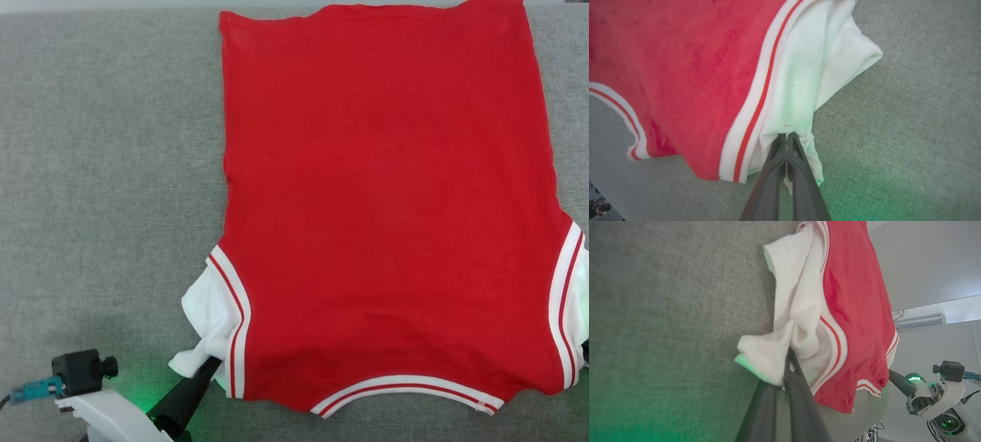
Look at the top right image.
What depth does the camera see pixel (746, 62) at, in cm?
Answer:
9.8
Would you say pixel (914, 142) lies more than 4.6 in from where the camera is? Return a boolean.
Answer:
False
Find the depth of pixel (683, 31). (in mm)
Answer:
113
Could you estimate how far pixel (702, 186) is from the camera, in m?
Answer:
0.103
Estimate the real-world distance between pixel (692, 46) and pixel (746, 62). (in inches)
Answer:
1.8
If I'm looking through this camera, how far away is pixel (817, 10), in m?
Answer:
0.082
